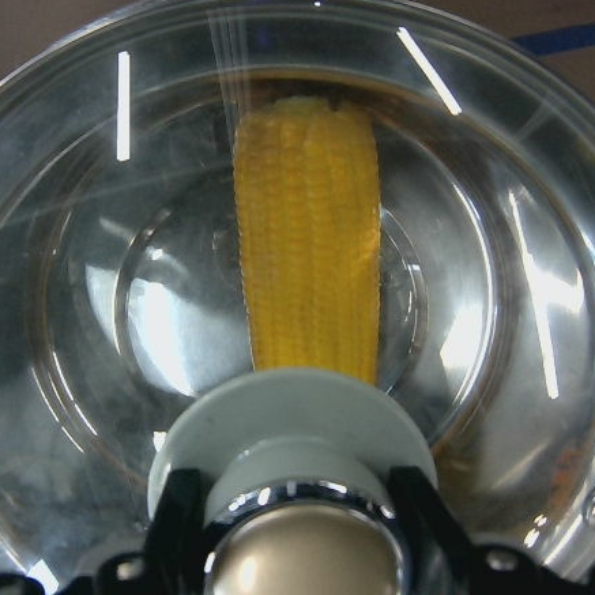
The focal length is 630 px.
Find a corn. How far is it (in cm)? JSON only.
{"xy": [305, 155], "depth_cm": 20.1}
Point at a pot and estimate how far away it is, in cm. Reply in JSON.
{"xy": [51, 308], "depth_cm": 23.3}
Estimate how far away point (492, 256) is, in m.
0.247
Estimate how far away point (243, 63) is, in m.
0.173
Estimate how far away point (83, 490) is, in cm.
23.1
